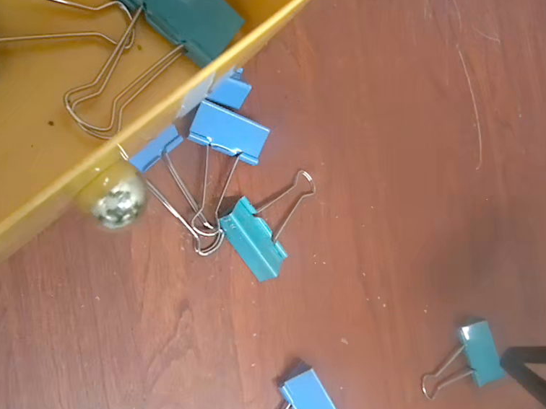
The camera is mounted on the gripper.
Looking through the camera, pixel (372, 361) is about 0.374 metres away.
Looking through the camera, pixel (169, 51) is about 0.219 metres away.
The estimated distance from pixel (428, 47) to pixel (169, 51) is 0.309 metres.
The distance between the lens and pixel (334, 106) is 0.388 metres.
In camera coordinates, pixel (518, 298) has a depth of 0.464 metres.
